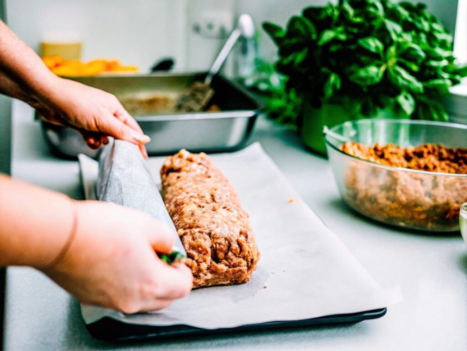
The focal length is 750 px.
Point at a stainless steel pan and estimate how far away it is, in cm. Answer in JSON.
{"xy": [169, 123], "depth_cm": 125.8}
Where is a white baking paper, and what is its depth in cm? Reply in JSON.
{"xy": [281, 267], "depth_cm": 95.6}
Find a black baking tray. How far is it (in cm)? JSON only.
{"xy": [181, 331], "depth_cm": 83.9}
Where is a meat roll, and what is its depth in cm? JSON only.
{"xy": [208, 220], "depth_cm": 94.5}
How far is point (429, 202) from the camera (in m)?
1.02
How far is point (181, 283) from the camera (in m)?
0.77
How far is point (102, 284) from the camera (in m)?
0.74
